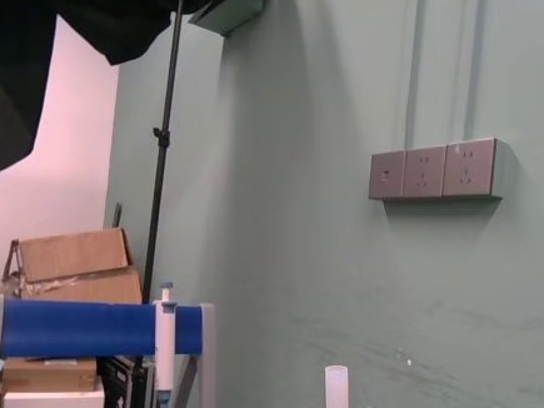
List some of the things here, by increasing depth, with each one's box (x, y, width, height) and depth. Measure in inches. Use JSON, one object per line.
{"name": "wall power socket", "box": [369, 138, 144, 63], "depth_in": 29.8}
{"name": "brown cardboard box", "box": [1, 358, 95, 34], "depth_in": 64.4}
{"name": "brown cardboard box", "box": [3, 228, 138, 75], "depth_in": 70.1}

